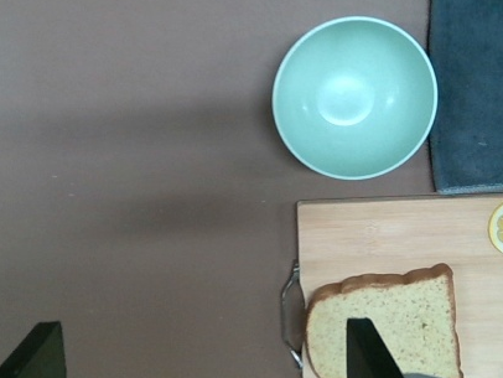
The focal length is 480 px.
If the mint bowl seen at <354, 82> were knocked straight sideways toward the closer of the photo's left and right edges, which edge would it head for, left or right?
Options: right | left
-> right
Scanning the photo from its right edge to its left, does the centre come after or before the mint bowl seen at <354, 82>?
Options: before | after
-> after
